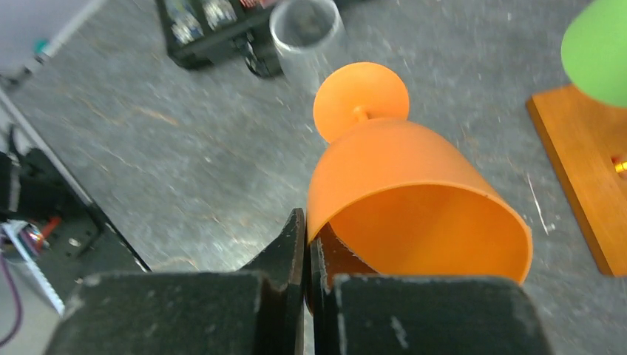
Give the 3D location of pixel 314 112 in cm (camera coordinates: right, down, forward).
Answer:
(0.2, -5.2, 25.1)

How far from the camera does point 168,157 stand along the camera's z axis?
1.528ft

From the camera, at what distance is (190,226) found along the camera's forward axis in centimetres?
43.5

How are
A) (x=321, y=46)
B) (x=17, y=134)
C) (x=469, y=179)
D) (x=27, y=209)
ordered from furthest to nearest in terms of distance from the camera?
(x=17, y=134)
(x=27, y=209)
(x=321, y=46)
(x=469, y=179)

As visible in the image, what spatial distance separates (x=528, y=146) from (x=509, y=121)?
0.120 ft

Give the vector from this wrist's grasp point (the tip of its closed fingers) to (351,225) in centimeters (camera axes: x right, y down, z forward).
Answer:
(2.2, 0.7, 1.7)

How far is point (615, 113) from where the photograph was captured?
355 millimetres

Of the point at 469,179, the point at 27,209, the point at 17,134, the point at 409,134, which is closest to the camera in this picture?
the point at 469,179

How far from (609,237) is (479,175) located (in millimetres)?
338

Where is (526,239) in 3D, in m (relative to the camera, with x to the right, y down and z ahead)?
(0.074, 0.021, 0.109)

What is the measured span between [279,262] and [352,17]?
0.463 meters

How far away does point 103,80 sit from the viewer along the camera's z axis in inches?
20.42

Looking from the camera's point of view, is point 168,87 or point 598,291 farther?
point 168,87

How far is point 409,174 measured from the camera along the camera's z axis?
0.099 m

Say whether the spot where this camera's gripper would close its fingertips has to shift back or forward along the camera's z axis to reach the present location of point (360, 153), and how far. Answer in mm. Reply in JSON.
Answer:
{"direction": "back", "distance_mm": 29}

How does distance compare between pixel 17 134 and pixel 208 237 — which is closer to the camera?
pixel 208 237

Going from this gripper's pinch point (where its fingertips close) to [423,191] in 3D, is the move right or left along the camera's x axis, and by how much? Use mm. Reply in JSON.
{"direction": "right", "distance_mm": 59}

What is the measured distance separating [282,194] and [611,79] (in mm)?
329

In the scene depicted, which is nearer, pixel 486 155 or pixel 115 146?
pixel 486 155

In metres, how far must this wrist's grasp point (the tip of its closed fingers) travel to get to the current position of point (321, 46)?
0.165

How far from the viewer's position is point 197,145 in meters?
0.461

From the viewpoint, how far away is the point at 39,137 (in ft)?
1.685

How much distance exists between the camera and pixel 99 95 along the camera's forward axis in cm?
51.3

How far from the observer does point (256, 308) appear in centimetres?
3.3

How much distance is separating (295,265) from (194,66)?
1.515 ft

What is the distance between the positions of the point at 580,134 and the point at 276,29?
0.353m

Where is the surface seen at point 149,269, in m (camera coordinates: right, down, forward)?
(-0.222, 0.124, 0.434)
